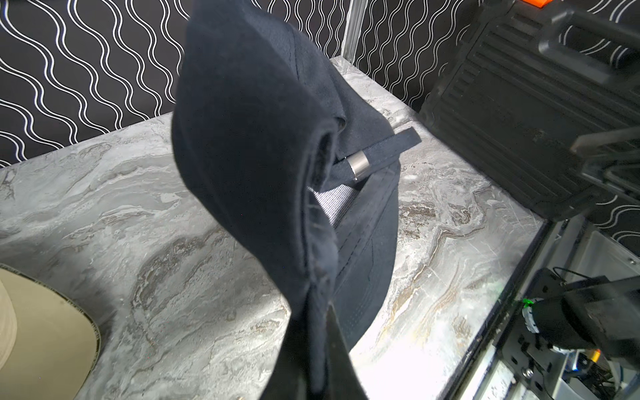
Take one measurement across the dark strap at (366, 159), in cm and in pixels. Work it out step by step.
Actual size ~ 2.0 cm
Edges: (362, 150), (373, 172)
Size in the image = sqrt((373 - 362)**2 + (172 - 150)**2) = 25 px
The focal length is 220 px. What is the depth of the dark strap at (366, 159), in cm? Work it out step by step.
Distance = focal length * actual size / size in the image = 220 * 2.0 / 25 = 17.6 cm
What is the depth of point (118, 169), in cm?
42.7
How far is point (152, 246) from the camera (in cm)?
36.0
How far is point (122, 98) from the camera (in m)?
0.471
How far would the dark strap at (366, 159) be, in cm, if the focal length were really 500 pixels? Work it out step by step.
Distance = focal length * actual size / size in the image = 500 * 2.0 / 25 = 40.0 cm
